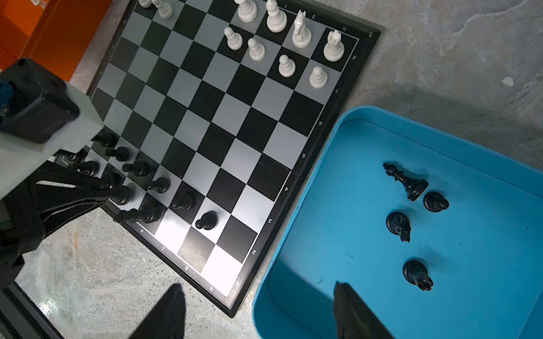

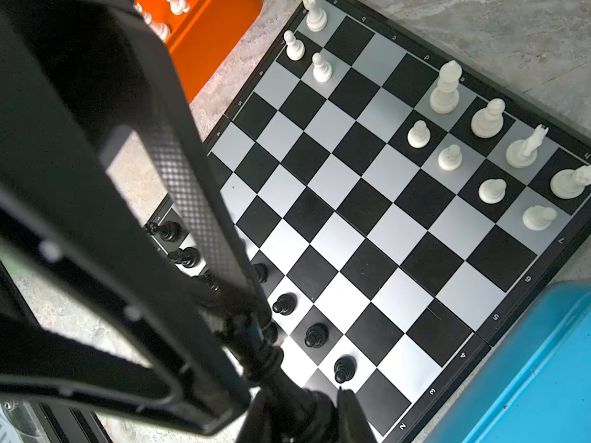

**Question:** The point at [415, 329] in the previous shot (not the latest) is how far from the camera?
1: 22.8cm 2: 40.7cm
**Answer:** 1

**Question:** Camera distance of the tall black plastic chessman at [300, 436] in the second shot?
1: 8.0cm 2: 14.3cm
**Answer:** 1

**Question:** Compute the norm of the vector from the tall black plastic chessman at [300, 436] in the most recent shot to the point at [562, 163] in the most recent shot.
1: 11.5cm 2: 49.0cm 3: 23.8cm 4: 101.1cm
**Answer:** 3

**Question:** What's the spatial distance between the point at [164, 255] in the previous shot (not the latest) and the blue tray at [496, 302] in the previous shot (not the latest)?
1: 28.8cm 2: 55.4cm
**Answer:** 1

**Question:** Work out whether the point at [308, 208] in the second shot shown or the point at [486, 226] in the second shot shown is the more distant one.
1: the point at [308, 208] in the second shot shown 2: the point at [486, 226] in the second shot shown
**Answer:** 1

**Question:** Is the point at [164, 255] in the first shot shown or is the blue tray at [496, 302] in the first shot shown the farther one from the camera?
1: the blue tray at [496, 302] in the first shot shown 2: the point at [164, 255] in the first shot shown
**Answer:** 2

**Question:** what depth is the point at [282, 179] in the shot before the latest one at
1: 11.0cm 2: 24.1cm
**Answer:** 2

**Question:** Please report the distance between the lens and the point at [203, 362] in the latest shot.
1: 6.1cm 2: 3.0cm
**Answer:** 1

